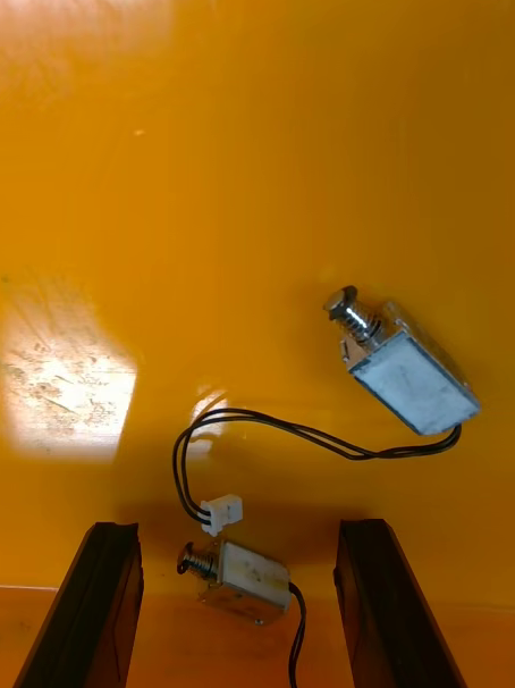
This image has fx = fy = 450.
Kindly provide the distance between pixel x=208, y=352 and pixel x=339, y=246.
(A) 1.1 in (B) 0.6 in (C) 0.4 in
A

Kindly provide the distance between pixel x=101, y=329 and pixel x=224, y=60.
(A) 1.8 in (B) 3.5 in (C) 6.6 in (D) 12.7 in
A

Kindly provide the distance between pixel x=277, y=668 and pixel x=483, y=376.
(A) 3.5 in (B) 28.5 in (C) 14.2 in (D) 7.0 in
A

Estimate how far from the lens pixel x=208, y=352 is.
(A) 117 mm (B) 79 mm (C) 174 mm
B

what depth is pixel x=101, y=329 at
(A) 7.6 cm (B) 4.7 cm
A

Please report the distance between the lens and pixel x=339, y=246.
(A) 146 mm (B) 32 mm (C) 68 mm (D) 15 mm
C

